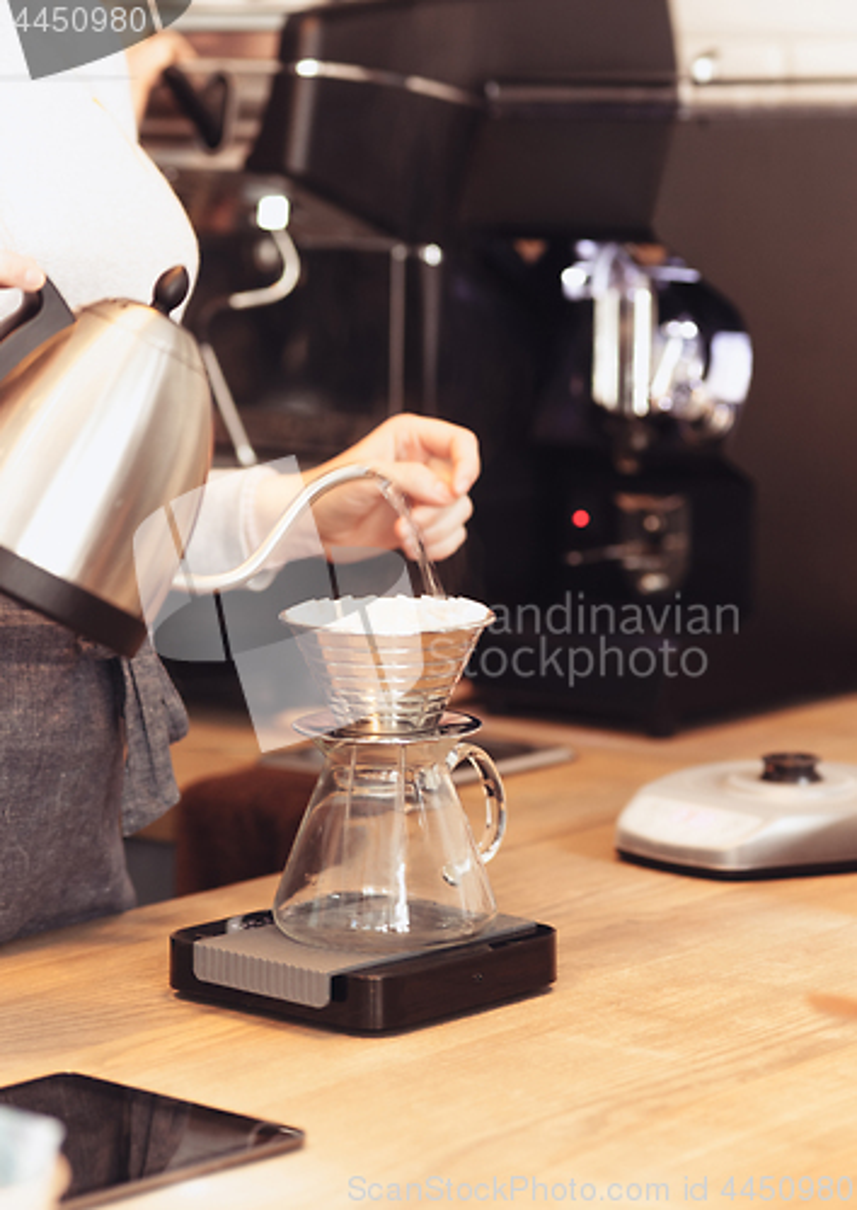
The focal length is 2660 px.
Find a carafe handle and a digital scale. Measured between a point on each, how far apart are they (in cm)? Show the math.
Carafe handle: pixel (490, 794), depth ≈ 139.3 cm
Digital scale: pixel (359, 976), depth ≈ 131.1 cm
Offset across the image ≈ 10.7 cm
Depth offset = 139.3 − 131.1 = 8.2 cm
Straight-line distance = √(offset across the image² + depth offset²) = √(10.7² + 8.2²) = 13.5 cm
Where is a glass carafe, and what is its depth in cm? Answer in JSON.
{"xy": [390, 843], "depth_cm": 134.5}
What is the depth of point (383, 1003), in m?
1.31
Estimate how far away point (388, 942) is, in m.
1.34
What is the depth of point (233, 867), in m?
1.99
